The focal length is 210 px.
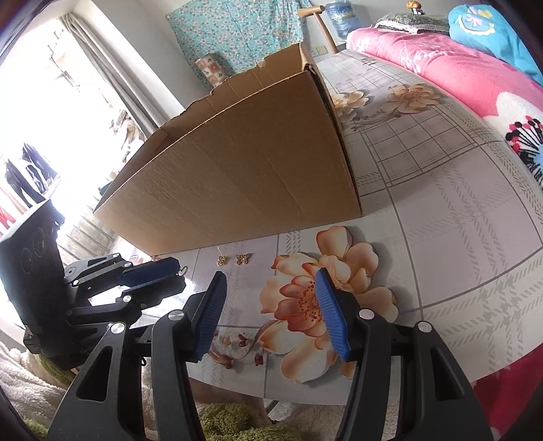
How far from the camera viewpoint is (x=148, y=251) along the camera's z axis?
0.866 ft

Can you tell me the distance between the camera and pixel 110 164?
1877 mm

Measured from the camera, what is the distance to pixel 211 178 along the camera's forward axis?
0.130m

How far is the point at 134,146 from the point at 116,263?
76.68 inches

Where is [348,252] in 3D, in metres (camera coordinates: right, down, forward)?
(0.055, 0.020, 0.139)

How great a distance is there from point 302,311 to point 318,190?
0.081m

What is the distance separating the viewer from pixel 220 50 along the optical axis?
147.8 centimetres

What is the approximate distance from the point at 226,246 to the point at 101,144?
2.823 m

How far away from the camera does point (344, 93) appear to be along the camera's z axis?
28.6cm

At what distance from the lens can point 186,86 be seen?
5.103 ft

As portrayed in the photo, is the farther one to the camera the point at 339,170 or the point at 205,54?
the point at 205,54

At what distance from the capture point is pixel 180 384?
0.146 feet

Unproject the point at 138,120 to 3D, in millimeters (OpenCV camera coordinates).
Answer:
(-1181, -938, 1439)

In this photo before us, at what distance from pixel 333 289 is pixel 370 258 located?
0.160ft

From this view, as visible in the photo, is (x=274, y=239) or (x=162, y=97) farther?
(x=162, y=97)

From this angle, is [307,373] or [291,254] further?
[291,254]

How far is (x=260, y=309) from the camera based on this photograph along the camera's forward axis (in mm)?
147

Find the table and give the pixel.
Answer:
(458, 237)
